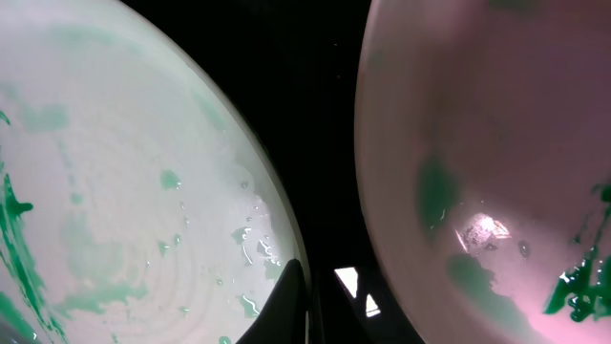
### Checking: how far is pixel (x=401, y=100) from my camera right now (millimetres)? No need to be exact. Format: JSON
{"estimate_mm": 75}

### Give the depth of pixel (x=182, y=182) relative to the camera. Give it in millimetres. No need to be exact. Format: JSON
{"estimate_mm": 99}

### how far away is the back plate located at (x=496, y=143) from the camera in this shot
Give it in millimetres. No need to be exact. Format: JSON
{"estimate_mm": 74}

### Depth to pixel (x=55, y=53), please. Give it in millimetres. No need to be exact. Format: JSON
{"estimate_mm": 94}

### Please tell me the depth of pixel (x=461, y=209) as seen from the camera. Give it in millimetres. No need to be exact. Format: JSON
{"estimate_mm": 80}

### Compute the depth of pixel (x=578, y=188) in camera coordinates. Give it in millimetres. No need to be exact. Format: JSON
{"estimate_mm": 72}

### Determine whether pixel (x=528, y=299) is located at a distance greater than 51 mm from the camera. Format: JSON
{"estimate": true}

### Along the viewing direction, how far away is pixel (x=383, y=212) (millimetres)? No need to be exact. Format: JSON
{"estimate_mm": 85}

